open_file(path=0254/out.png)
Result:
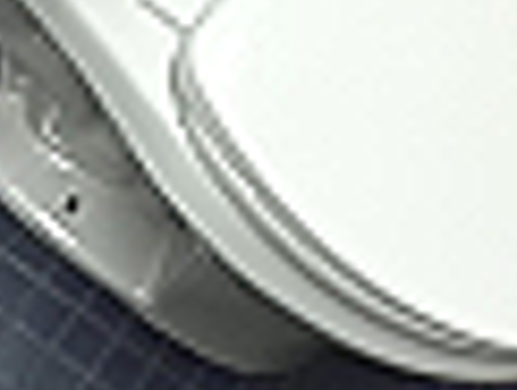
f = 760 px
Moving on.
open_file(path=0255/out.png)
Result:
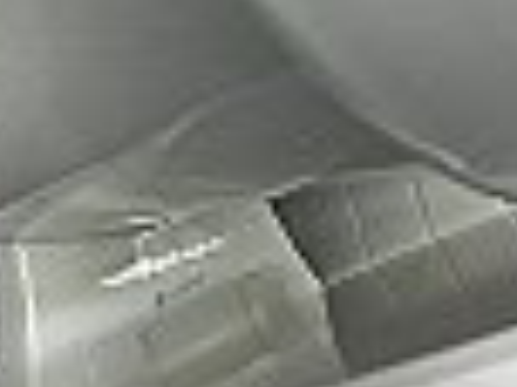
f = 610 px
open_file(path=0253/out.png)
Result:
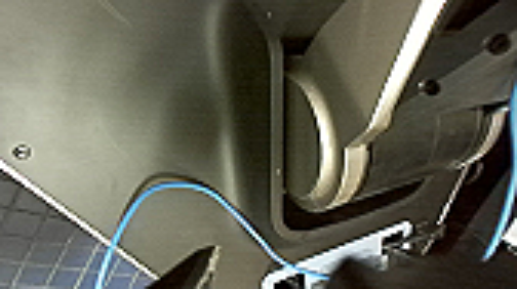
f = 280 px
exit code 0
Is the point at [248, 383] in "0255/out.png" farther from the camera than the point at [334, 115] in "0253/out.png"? Yes.
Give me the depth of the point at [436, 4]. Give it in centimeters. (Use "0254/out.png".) 60.4 cm.
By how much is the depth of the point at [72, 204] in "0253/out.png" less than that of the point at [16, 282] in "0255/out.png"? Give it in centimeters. 19.3 cm.
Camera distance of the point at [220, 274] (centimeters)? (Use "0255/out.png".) 49.1 cm.
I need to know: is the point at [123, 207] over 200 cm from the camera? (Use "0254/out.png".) No.
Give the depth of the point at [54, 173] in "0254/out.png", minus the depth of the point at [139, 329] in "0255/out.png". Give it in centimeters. 47.5 cm.
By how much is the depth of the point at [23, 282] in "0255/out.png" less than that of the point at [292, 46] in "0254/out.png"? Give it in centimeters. 12.7 cm.
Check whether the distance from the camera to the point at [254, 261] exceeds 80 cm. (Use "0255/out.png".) No.
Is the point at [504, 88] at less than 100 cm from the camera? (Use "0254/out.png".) Yes.
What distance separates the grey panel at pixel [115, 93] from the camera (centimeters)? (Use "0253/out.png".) 20.2 cm.
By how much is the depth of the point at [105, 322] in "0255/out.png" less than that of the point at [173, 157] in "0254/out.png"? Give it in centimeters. 8.5 cm.
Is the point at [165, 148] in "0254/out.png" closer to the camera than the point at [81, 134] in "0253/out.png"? No.
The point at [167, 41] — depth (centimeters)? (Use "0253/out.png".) 20.9 cm.
